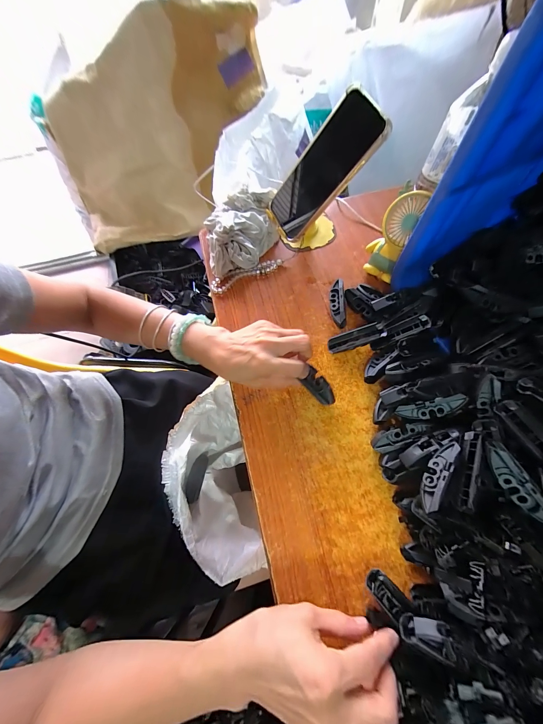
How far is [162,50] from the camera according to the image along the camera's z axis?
704 mm

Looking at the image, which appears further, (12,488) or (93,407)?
(93,407)

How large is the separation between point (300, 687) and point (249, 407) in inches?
8.98

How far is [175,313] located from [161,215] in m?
0.661

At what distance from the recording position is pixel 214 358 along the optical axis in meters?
0.305

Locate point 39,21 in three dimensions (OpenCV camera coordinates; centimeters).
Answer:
(-64.1, -94.3, 73.4)

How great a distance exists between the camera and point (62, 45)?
0.765m

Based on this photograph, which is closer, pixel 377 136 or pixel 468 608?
pixel 468 608

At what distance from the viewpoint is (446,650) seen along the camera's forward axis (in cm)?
19.9

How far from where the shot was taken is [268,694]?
197mm

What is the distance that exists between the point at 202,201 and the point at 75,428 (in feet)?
2.434

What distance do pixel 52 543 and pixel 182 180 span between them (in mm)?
888

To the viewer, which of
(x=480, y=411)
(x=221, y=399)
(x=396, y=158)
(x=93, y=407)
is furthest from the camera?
(x=396, y=158)

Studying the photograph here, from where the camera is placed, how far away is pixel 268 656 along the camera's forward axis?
200 millimetres

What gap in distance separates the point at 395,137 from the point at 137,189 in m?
0.826

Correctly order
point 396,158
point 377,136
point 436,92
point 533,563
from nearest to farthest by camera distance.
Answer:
point 533,563, point 377,136, point 436,92, point 396,158

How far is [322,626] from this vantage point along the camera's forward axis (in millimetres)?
221

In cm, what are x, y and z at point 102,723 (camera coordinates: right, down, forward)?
(-13.9, 29.8, 21.9)

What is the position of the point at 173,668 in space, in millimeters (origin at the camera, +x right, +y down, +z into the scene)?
(-81, 253, 220)

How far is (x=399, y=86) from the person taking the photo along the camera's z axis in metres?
0.677

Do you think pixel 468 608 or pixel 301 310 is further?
pixel 301 310

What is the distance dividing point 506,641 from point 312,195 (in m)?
0.473

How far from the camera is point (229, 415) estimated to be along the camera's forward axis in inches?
18.95
